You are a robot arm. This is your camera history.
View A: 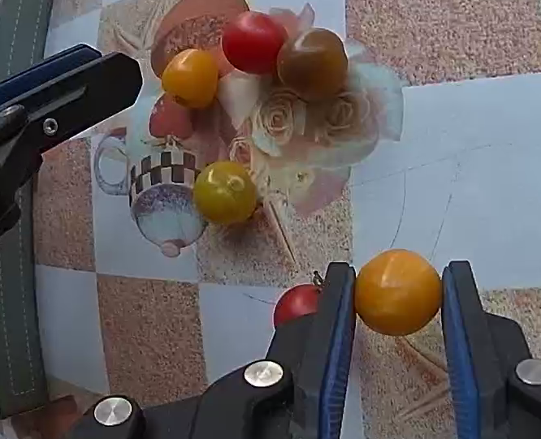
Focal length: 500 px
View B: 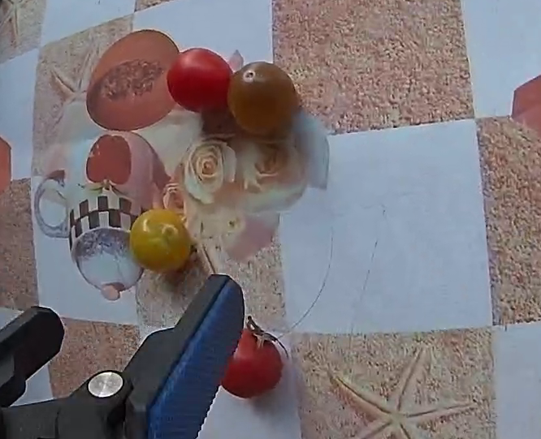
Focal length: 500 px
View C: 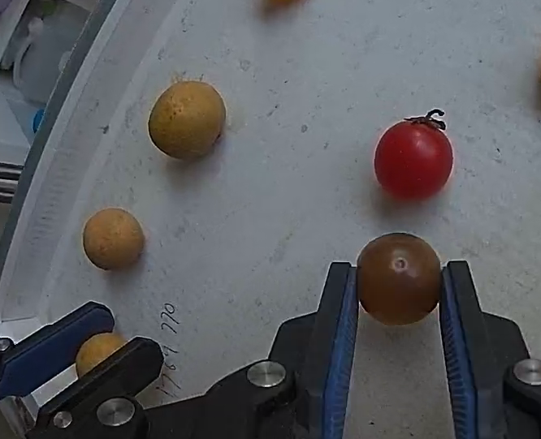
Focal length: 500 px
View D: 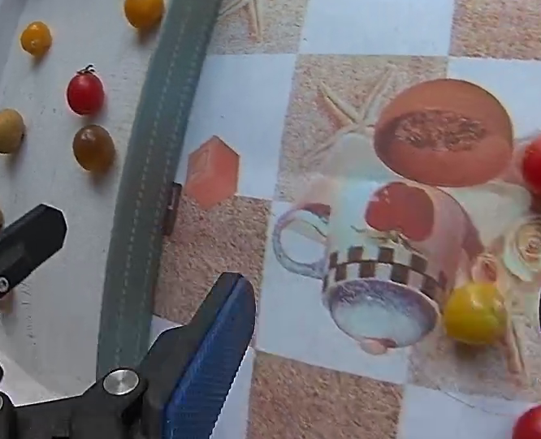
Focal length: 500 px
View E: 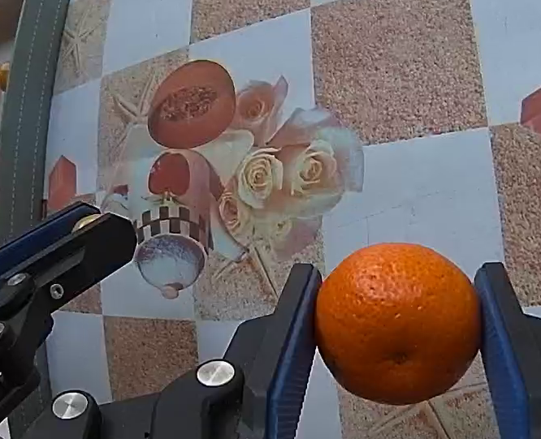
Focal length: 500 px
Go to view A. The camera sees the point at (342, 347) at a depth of 9.0 cm.
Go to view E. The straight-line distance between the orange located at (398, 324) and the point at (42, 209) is 25.9 cm.
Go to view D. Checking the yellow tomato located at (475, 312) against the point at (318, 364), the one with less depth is the yellow tomato located at (475, 312).
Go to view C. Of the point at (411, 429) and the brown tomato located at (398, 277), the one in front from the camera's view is the brown tomato located at (398, 277).
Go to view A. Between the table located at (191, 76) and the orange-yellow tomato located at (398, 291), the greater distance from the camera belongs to the table.
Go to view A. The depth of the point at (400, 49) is 14.9 cm.
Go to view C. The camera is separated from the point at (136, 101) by 21.4 cm.
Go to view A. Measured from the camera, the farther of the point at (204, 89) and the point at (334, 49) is the point at (204, 89).
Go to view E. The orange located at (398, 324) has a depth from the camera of 9.2 cm.
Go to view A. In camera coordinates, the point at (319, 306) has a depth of 10.2 cm.
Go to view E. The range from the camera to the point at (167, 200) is 23.2 cm.
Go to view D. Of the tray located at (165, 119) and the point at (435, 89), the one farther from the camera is the tray located at (165, 119).
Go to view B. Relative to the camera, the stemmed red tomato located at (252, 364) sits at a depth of 15.3 cm.
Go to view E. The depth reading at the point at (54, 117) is 29.0 cm.
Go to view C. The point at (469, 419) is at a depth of 7.2 cm.
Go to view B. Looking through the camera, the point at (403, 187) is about 15.0 cm away.
